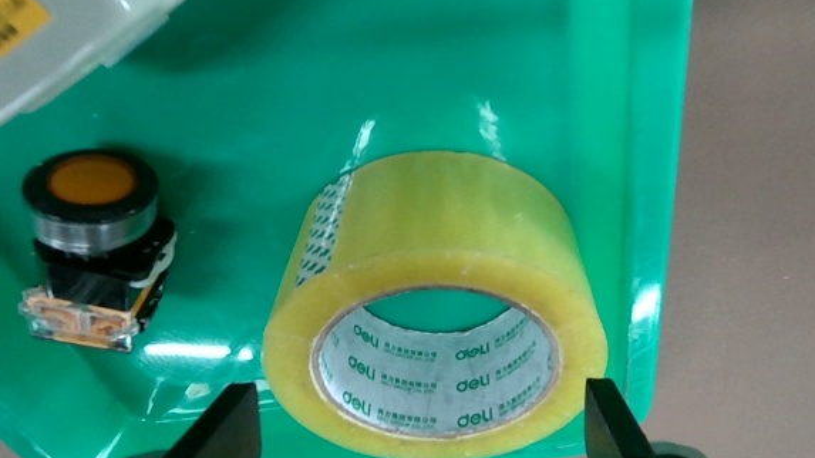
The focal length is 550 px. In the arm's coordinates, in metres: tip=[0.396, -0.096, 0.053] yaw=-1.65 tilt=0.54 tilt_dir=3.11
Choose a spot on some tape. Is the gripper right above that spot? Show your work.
Tape: pixel (428, 306)
Going straight down, the gripper lands at: (427, 262)
Gap right in the image ≈ -0.001 m
Gap up in the image ≈ -0.025 m
Image right, in the arm's axes = (cos(yaw), sin(yaw)) = (cos(-1.65), sin(-1.65)) = (-0.079, -0.997)
Image up, in the arm's axes = (-sin(yaw), cos(yaw)) = (0.997, -0.079)
Move = gap right * image right + gap up * image up = -0.001 * (-0.079, -0.997) + (-0.025) * (0.997, -0.079) = (-0.025, 0.003) m
Target = tip + move = (0.396, -0.096) + (-0.025, 0.003) = (0.371, -0.093) m
Length of the move = sqrt((-0.025)^2 + 0.003^2) = 0.025 m
Lined up (within 0.02 m)? 0.025 >= 0.02, so no
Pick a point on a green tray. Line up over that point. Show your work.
Green tray: pixel (569, 49)
Going straight down, the gripper lands at: (427, 262)
Gap right in the image ≈ 0.046 m
Gap up in the image ≈ 0.084 m
Image right, in the arm's axes = (cos(yaw), sin(yaw)) = (cos(-1.65), sin(-1.65)) = (-0.079, -0.997)
Image up, in the arm's axes = (-sin(yaw), cos(yaw)) = (0.997, -0.079)
Move = gap right * image right + gap up * image up = 0.046 * (-0.079, -0.997) + 0.084 * (0.997, -0.079) = (0.080, -0.052) m
Target = tip + move = (0.396, -0.096) + (0.080, -0.052) = (0.476, -0.148) m
Length of the move = sqrt(0.080^2 + (-0.052)^2) = 0.095 m
Lined up before the move (within 0.02 m)? 0.095 >= 0.02, so no
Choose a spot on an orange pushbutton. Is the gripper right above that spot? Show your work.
Orange pushbutton: pixel (90, 241)
Going straight down, the gripper lands at: (427, 262)
Gap right in the image ≈ -0.096 m
Gap up in the image ≈ 0.042 m
Image right, in the arm's axes = (cos(yaw), sin(yaw)) = (cos(-1.65), sin(-1.65)) = (-0.079, -0.997)
Image up, in the arm's axes = (-sin(yaw), cos(yaw)) = (0.997, -0.079)
Move = gap right * image right + gap up * image up = -0.096 * (-0.079, -0.997) + 0.042 * (0.997, -0.079) = (0.049, 0.092) m
Target = tip + move = (0.396, -0.096) + (0.049, 0.092) = (0.445, -0.004) m
Length of the move = sqrt(0.049^2 + 0.092^2) = 0.104 m
Lined up (within 0.02 m)? 0.104 >= 0.02, so no
